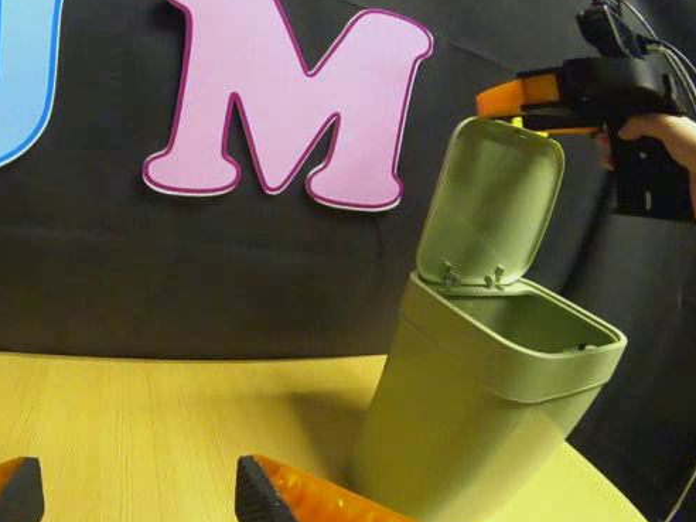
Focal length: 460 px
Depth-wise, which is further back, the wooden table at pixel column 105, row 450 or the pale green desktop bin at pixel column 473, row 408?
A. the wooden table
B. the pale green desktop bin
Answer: A
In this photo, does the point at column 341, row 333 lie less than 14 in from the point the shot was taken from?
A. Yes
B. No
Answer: B
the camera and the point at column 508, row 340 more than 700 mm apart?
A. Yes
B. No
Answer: B
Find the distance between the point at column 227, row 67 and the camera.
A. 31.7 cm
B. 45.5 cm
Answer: B
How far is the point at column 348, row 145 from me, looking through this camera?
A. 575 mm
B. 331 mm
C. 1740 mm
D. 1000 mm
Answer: A
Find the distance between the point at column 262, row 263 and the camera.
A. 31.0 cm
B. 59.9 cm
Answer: B
